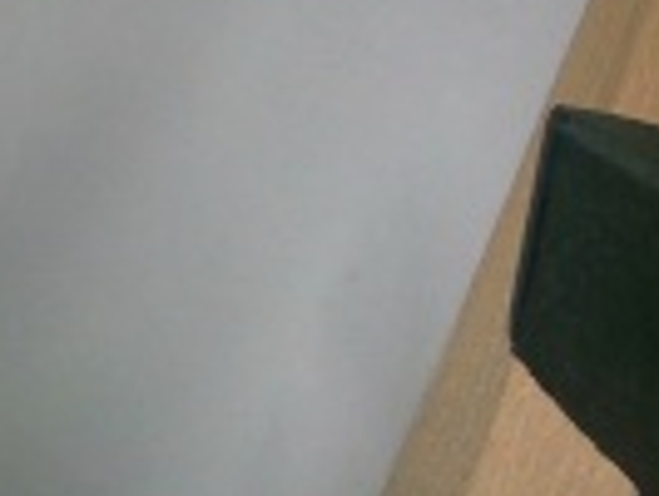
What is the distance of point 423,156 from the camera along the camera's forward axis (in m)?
0.157

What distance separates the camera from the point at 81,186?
0.475 feet

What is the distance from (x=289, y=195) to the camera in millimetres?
150

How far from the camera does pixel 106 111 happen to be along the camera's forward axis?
15.2 cm

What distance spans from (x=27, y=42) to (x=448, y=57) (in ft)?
0.206

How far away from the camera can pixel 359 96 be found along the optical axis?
161 mm

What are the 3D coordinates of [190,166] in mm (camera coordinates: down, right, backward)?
(-11, -19, -150)

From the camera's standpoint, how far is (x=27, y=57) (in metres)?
0.155

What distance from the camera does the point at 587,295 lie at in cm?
9.7

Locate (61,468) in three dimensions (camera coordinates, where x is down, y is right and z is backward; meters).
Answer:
(0.026, -0.031, -0.124)

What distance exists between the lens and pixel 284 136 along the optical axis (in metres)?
0.155

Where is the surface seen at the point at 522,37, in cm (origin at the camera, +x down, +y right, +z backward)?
(-3.2, 2.8, -17.3)

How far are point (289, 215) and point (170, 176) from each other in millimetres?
17

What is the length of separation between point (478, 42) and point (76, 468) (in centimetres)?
8.9

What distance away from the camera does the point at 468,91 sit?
0.165 m

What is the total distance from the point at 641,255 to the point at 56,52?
95 millimetres
